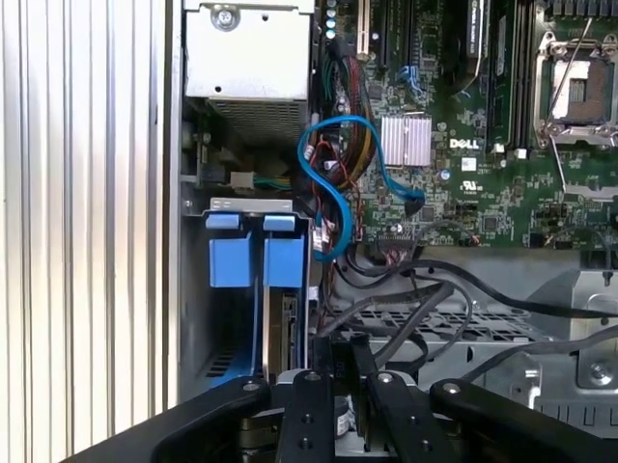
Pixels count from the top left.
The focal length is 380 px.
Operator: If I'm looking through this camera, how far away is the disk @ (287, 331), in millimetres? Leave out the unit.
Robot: 215
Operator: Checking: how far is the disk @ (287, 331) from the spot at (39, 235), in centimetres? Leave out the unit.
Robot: 27.3
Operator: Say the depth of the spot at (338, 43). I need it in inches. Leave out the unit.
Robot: 10.6
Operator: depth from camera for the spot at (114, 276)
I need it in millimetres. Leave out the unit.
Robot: 351
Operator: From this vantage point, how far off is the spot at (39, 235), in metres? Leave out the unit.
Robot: 0.346
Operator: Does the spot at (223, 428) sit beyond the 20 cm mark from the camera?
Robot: no
